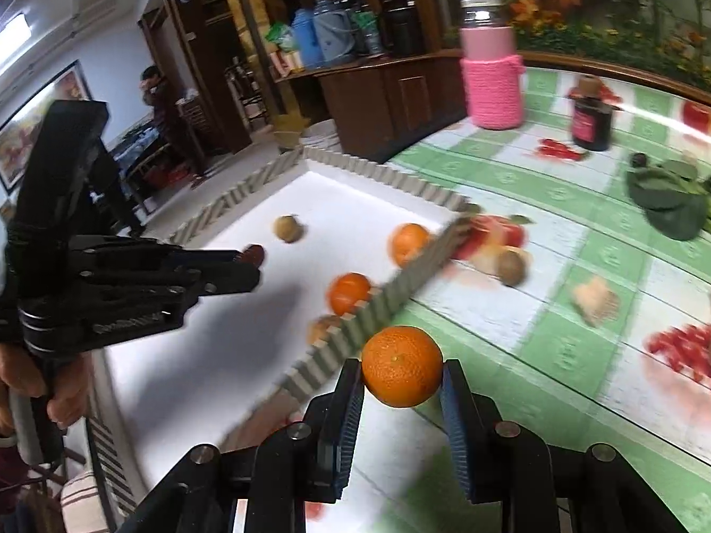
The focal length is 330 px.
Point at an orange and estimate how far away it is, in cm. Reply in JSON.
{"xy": [400, 361], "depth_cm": 10.7}
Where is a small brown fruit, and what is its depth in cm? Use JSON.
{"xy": [510, 262], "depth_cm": 20.8}
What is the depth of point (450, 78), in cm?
116.7
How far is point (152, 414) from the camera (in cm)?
18.5
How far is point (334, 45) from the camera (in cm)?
118.0
